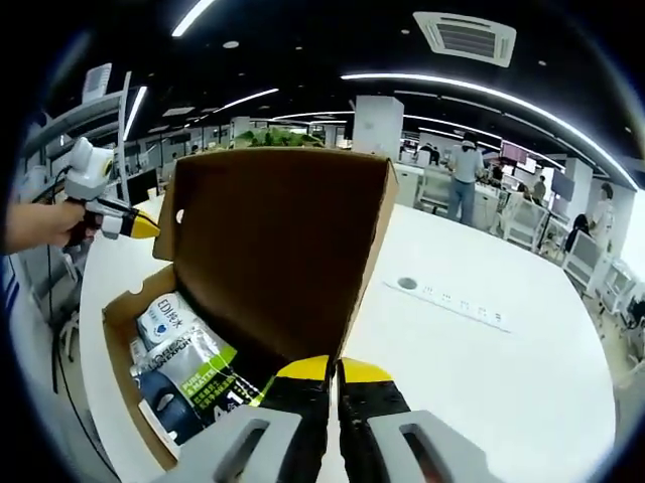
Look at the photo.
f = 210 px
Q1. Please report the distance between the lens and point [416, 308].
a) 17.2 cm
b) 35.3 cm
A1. b

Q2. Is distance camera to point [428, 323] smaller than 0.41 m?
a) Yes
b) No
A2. a

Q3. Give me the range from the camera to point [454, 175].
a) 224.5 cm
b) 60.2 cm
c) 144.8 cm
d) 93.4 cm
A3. a

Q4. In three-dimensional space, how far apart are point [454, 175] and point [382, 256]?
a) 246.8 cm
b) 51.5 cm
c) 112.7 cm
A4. a

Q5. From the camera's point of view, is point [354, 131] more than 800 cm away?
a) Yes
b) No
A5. b

